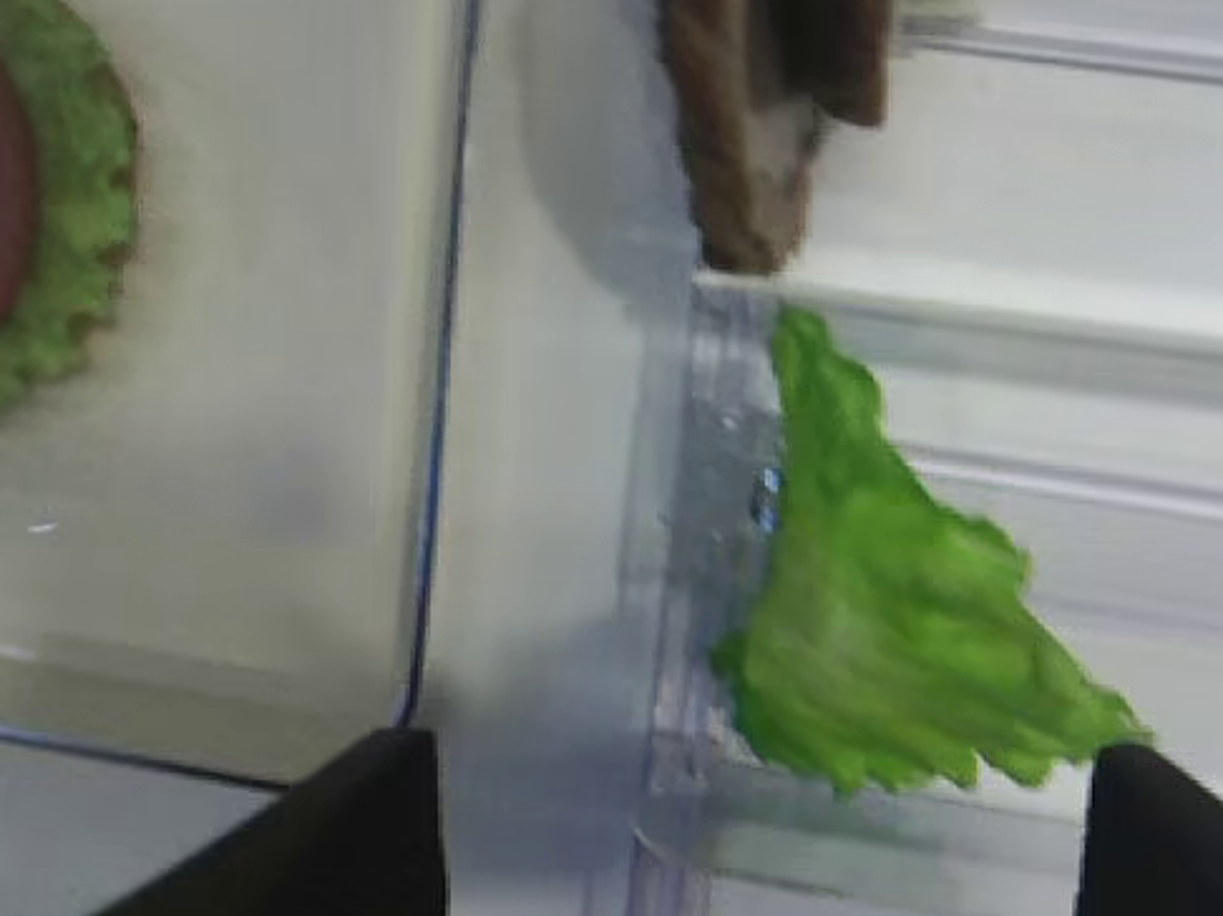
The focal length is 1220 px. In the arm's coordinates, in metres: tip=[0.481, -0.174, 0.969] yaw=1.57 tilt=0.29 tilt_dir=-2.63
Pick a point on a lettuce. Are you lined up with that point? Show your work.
Lettuce: at (892, 663)
Where the gripper would land: (845, 630)
Gap right in the picture: about 0.008 m
Gap up in the picture: about -0.006 m
Picture right, in the arm's axes = (cos(yaw), sin(yaw)) = (cos(1.57), sin(1.57)) = (0.001, 1.000)
Picture up, in the arm's axes = (-sin(yaw), cos(yaw)) = (-1.000, 0.001)
Move = gap right * picture right + gap up * picture up = 0.008 * (0.001, 1.000) + (-0.006) * (-1.000, 0.001) = (0.006, 0.008) m
New position = tip + move = (0.481, -0.174) + (0.006, 0.008) = (0.487, -0.166) m
Length of the move = sqrt(0.006^2 + 0.008^2) = 0.010 m
Lined up (within 0.02 m)? 0.010 < 0.02, so yes
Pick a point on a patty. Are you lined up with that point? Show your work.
Patty: at (3, 159)
Where the gripper would land: (845, 630)
Gap right in the picture: about -0.173 m
Gap up in the picture: about 0.084 m
Picture right, in the arm's axes = (cos(yaw), sin(yaw)) = (cos(1.57), sin(1.57)) = (0.001, 1.000)
Picture up, in the arm's axes = (-sin(yaw), cos(yaw)) = (-1.000, 0.001)
Move = gap right * picture right + gap up * picture up = -0.173 * (0.001, 1.000) + 0.084 * (-1.000, 0.001) = (-0.084, -0.173) m
New position = tip + move = (0.481, -0.174) + (-0.084, -0.173) = (0.397, -0.347) m
Length of the move = sqrt((-0.084)^2 + (-0.173)^2) = 0.192 m
Lined up (within 0.02 m)? 0.192 >= 0.02, so no
